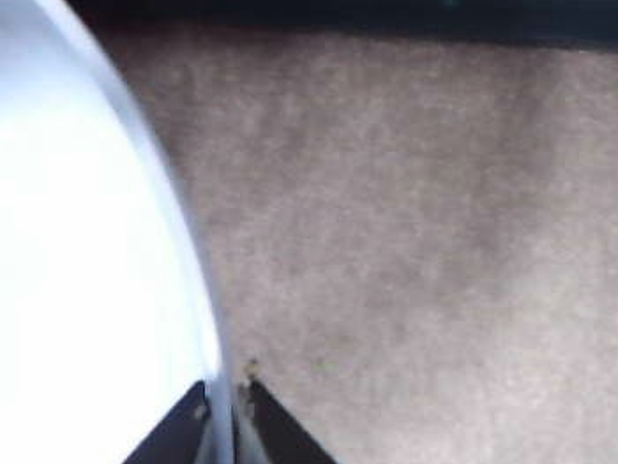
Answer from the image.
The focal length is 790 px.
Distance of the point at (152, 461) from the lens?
About 0.098m.
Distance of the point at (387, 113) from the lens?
About 0.208m.
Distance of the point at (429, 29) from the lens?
About 0.200m.
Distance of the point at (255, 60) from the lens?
About 0.221m.
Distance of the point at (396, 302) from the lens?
About 0.212m.
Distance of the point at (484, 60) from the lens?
About 0.199m.
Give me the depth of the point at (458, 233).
About 0.205m.
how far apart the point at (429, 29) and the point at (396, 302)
About 0.070m.
